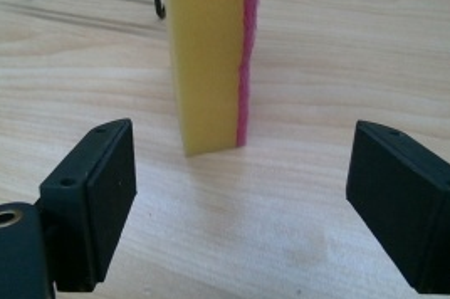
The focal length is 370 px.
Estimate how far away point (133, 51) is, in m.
0.230
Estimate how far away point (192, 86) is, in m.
0.143
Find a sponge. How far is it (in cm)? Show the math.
Location: (214, 32)
Edges: (170, 43), (252, 43)
Size in the image = 252 - 170 = 82 px
Physical size ≈ 2.9 cm
Depth = focal length * physical size / size in the image = 370 * 2.9 / 82 = 13.1 cm
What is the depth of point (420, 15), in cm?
24.7
